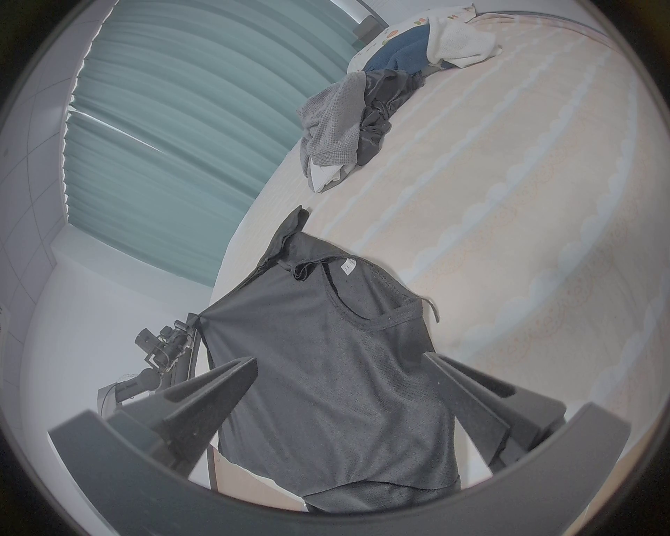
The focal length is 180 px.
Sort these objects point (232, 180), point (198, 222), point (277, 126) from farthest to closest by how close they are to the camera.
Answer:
point (198, 222), point (232, 180), point (277, 126)

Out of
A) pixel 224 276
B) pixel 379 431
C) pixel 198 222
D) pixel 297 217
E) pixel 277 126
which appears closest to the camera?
pixel 379 431

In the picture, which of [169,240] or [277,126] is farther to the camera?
[169,240]

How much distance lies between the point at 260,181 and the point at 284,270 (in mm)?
1481

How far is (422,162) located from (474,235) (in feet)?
0.398

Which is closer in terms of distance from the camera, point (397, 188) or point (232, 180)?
point (397, 188)

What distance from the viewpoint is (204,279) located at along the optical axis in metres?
2.237

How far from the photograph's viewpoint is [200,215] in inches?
60.85

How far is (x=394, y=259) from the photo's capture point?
6.69 inches

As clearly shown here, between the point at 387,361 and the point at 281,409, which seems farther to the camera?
the point at 281,409

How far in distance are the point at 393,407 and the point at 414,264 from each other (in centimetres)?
11.9

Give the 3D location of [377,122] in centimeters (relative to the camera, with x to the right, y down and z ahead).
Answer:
(7.9, -26.9, 27.3)

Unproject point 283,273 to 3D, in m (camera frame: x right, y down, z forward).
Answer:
(-0.092, 0.009, 0.324)

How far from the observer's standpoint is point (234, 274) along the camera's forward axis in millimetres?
727

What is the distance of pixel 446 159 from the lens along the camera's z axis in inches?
6.32

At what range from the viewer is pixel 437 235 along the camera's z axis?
145 millimetres

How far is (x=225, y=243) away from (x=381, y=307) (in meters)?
2.161

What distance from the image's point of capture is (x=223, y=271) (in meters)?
1.083

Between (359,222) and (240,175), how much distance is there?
161.0 centimetres

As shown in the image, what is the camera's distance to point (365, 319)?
6.47 inches

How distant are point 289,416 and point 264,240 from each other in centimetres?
48.4

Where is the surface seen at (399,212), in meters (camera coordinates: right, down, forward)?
(0.071, -0.061, 0.187)

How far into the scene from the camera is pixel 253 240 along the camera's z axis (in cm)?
67.2
